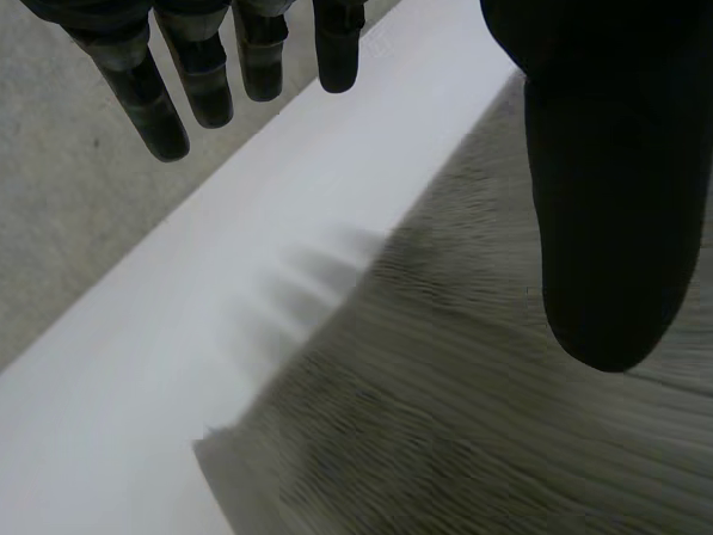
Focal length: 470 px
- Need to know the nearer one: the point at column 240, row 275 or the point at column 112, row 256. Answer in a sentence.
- The point at column 240, row 275 is nearer the lens.
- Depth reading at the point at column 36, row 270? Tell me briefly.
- Roughly 47.1 cm.
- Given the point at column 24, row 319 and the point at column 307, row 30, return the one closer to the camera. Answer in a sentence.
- Pretty sure it's the point at column 24, row 319.
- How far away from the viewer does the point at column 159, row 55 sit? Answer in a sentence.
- That's 48.4 cm.
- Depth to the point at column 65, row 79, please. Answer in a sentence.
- Its depth is about 44.6 cm.
